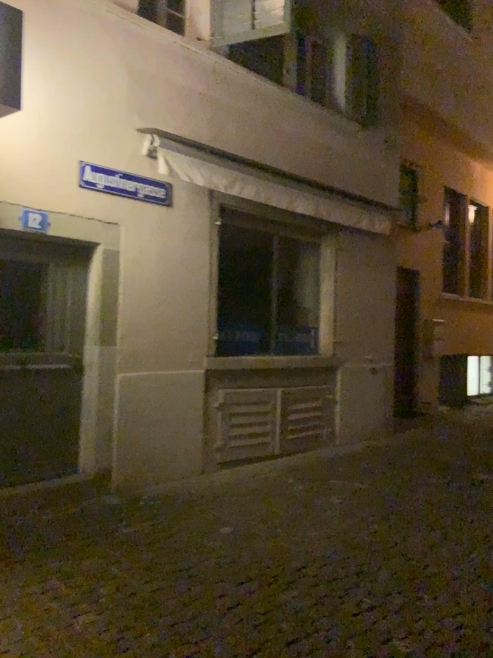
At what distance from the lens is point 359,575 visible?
336 cm

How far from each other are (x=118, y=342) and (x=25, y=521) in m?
1.58

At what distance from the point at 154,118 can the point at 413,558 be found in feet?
13.6

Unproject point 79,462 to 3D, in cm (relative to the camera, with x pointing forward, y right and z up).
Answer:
(455, -137, -116)

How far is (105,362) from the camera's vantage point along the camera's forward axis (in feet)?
15.4

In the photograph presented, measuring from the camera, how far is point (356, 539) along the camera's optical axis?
390 centimetres

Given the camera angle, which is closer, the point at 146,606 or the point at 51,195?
the point at 146,606

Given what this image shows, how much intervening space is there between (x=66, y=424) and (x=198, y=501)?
1.25 metres

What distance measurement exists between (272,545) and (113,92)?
12.5 ft

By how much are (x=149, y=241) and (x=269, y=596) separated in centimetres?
306

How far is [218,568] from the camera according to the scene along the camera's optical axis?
3.36m

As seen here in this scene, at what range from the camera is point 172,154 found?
4.87 meters

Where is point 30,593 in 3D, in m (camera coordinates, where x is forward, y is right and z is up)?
(2.97, -1.16, -1.47)

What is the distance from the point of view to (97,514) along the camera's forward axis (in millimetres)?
4062

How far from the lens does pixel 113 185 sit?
4.64m

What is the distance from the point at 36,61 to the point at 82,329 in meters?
2.07

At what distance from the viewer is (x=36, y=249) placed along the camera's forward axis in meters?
4.36

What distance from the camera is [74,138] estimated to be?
439 centimetres

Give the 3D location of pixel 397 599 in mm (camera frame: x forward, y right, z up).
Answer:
(3111, 863, -1566)
